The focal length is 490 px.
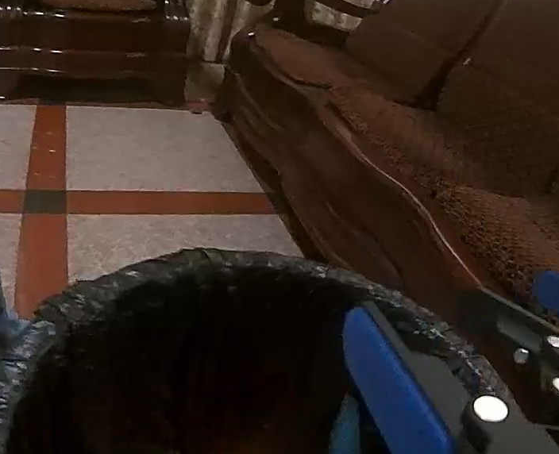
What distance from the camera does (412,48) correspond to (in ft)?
5.150

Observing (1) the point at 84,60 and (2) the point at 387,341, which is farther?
(1) the point at 84,60

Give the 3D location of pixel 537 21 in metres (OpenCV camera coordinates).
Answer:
(0.815, -0.574, 1.233)

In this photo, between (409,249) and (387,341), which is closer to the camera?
(387,341)

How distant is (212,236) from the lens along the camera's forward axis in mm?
1260

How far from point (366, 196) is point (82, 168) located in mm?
845

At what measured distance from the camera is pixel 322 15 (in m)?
1.870

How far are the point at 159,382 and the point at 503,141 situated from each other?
4.036ft

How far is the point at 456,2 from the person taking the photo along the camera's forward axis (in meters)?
1.512

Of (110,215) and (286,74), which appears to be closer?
(110,215)

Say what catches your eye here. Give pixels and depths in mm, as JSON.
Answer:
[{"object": "black-lined trash bin", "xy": [228, 273], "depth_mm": 335}, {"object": "brown sofa", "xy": [522, 138], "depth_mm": 1220}]

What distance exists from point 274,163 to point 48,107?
3.011 feet

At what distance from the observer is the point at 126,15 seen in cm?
167.3

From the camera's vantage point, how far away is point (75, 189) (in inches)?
50.18

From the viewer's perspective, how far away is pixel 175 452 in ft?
1.232

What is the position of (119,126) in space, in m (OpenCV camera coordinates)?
(-0.569, -0.361, 1.656)

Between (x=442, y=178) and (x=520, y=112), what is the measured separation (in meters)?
0.469

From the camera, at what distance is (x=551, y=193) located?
3.782ft
